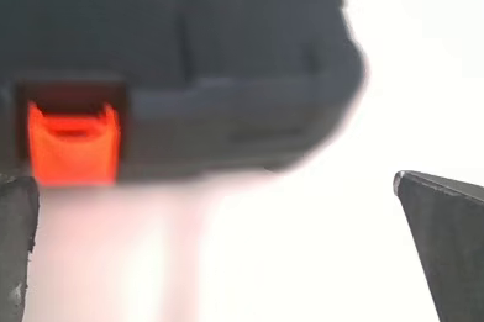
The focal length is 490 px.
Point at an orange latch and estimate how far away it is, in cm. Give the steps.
Pixel: (74, 149)
Edge pixels: (29, 144), (118, 146)
Size in the image = √((118 - 29)² + (146 - 144)²) = 89 px
Real size ≈ 2.9 cm
Depth = focal length · real size / size in the image = 490 · 2.9 / 89 = 16.0 cm
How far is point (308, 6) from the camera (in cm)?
19.8
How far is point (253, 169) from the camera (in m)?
0.217
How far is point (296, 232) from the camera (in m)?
0.209
